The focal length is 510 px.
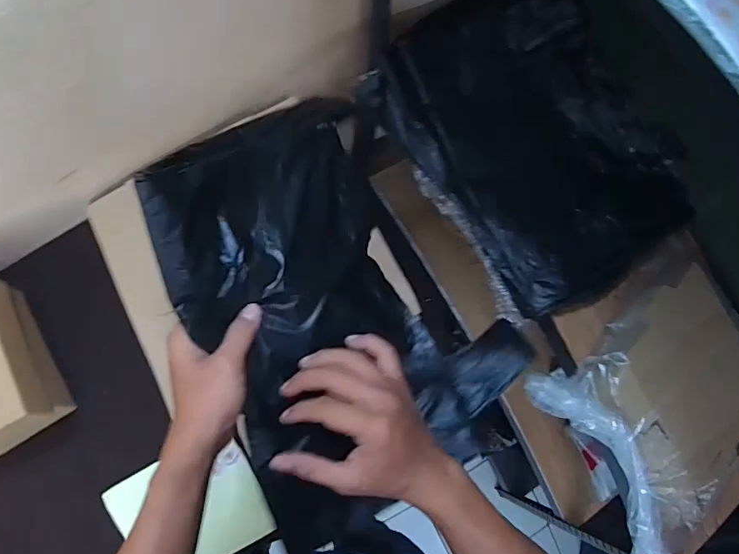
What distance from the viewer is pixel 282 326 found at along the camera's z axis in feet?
1.37

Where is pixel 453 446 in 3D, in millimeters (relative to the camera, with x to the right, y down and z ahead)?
(91, 167, 496)

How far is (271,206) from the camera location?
0.42m

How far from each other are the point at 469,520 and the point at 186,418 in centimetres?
24.1

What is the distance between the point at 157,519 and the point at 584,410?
469mm

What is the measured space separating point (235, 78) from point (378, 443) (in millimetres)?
506

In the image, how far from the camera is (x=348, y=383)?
1.281 feet

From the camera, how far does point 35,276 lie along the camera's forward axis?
66.3cm

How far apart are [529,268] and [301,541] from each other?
397mm

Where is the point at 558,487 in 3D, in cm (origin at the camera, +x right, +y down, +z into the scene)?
(39.8, 40.3, 90.9)

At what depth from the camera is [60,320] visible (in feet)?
2.21

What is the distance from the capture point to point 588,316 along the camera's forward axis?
0.63m

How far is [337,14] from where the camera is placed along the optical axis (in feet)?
1.99

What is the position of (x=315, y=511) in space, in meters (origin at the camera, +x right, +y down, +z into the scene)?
(-0.038, 0.211, 0.429)

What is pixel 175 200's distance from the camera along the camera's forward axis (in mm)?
328

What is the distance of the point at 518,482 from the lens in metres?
1.21
